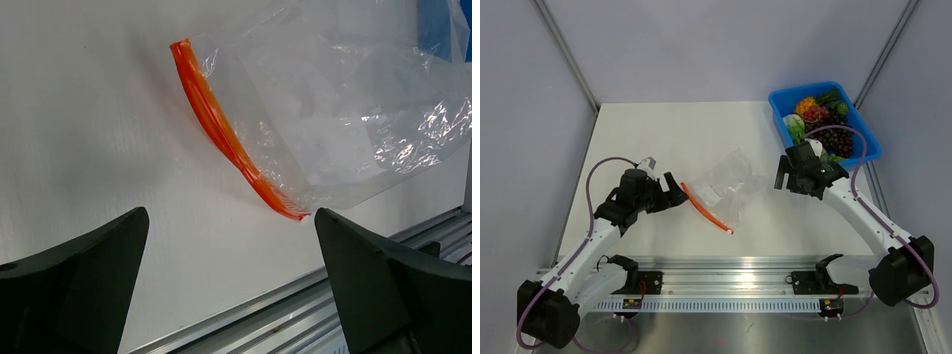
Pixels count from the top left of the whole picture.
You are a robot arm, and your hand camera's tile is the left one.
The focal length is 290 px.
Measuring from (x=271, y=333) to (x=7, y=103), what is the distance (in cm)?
33.8

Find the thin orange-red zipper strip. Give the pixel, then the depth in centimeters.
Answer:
[222,133], 19.4 centimeters

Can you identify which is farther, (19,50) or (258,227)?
(258,227)

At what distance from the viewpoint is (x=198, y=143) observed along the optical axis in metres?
0.255

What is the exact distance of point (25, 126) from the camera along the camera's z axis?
185mm

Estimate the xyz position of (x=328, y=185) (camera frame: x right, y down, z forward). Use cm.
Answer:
(11.6, 0.7, 36.5)

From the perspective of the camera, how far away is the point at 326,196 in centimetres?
36.5

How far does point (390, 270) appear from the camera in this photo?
81 mm

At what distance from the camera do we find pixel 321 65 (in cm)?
32.9

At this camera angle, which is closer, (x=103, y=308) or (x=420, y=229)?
(x=103, y=308)

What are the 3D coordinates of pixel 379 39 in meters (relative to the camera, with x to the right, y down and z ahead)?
(0.193, -0.190, 0.385)

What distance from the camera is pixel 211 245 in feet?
0.910

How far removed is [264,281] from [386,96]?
31.1 centimetres

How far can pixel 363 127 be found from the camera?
39.0 centimetres

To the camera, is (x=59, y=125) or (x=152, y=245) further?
(x=152, y=245)

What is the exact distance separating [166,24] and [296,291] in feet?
1.055

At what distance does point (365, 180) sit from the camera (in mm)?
411

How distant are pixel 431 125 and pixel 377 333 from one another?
532mm
